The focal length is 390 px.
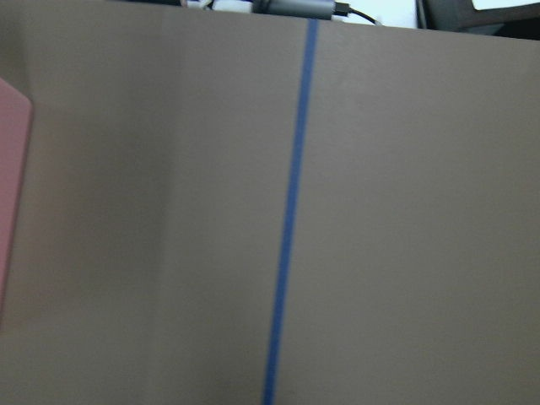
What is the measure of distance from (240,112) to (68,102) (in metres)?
0.159

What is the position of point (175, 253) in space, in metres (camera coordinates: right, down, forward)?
(-0.086, 0.047, 0.353)

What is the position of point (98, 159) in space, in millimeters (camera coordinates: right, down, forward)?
(-158, -38, 357)

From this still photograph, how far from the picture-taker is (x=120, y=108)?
1.186 ft

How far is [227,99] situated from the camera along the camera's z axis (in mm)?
365

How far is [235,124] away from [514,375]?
34.3 centimetres

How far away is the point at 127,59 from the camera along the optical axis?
1.198 ft

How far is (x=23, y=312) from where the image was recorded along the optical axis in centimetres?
34.5

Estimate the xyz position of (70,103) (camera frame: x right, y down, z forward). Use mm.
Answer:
(-186, -91, 361)

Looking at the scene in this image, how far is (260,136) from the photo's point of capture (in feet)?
1.191

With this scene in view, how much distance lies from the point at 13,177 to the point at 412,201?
1.173 ft

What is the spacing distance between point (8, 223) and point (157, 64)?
19.4cm

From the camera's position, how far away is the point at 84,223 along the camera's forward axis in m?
0.353

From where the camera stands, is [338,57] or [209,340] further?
[338,57]

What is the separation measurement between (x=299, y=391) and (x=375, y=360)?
0.073 m

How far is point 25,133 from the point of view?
350mm

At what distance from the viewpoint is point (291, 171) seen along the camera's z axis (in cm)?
36.1

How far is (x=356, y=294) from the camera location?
13.97 inches

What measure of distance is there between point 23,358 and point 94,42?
0.961 ft
